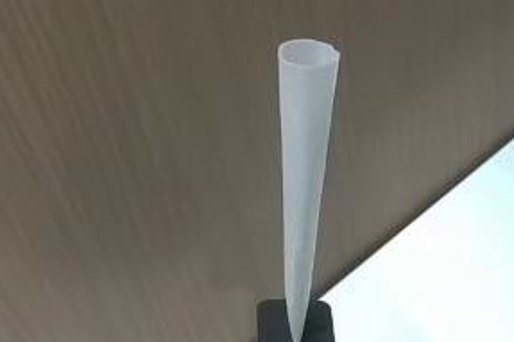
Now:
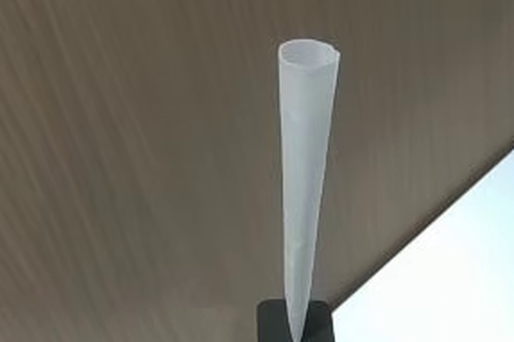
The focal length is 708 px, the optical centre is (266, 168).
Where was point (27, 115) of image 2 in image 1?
[77, 76]
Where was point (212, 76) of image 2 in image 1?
[241, 47]
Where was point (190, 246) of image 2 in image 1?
[217, 206]
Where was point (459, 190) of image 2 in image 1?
[469, 169]
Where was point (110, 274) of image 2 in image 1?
[144, 227]
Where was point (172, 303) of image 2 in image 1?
[199, 259]
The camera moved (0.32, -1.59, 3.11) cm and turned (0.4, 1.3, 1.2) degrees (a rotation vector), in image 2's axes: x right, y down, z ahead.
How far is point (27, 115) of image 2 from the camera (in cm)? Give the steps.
Same point in image 1: (77, 76)
Lens distortion: small
Without the rotation = (77, 76) rotated by (-0.4, -1.3, -1.2) degrees = (58, 85)
Disparity in x = 58 − 27 = 31 px
Pixels from centre = 58 − 266 = -208 px
Depth = (focal length × move right − pixels from centre × move ahead) ÷ disparity = (708 × 0.32 − (-208) × 3.11) ÷ 31 = (226.56 − (-646.88)) ÷ 31 = 873.44 ÷ 31 = 28.2 cm
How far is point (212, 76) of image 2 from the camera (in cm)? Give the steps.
Same point in image 1: (241, 47)
Lens distortion: small
Without the rotation = (241, 47) rotated by (-0.4, -1.3, -1.2) degrees = (222, 53)
Disparity in y = 53 − 76 = -23 px
Pixels from centre = 53 − 168 = -115 px
Depth = (focal length × move down − pixels from centre × move ahead) ÷ disparity = (708 × (-1.59) − (-115) × 3.11) ÷ (-23) = (-1125.72 − (-357.65)) ÷ (-23) = -768.07 ÷ (-23) = 33.4 cm
